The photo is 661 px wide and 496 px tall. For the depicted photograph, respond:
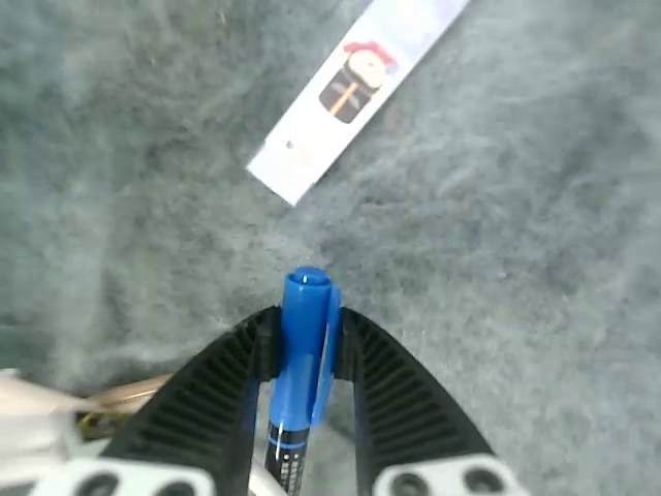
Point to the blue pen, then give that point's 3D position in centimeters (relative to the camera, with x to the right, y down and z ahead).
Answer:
[305,352], at (-0.9, 2.8, 12.3)

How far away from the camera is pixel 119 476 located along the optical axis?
0.072 meters

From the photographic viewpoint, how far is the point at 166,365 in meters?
0.152

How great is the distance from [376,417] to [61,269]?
108 mm

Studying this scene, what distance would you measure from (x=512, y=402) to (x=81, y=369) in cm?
14.2

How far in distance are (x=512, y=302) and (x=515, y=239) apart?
2.0cm

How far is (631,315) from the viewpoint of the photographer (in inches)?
5.64

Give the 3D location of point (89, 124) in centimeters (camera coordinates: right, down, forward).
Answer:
(-6.8, -3.4, 12.7)

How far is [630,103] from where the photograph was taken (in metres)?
0.122

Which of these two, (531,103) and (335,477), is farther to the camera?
(335,477)

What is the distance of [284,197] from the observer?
0.133 m

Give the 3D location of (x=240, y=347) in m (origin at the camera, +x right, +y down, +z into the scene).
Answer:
(-0.024, 0.024, 0.111)

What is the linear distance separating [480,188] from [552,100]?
28 mm

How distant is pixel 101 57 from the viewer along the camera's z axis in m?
0.121

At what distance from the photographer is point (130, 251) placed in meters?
0.140

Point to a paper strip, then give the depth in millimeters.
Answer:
[356, 87], 122 millimeters

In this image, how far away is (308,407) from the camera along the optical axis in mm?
127
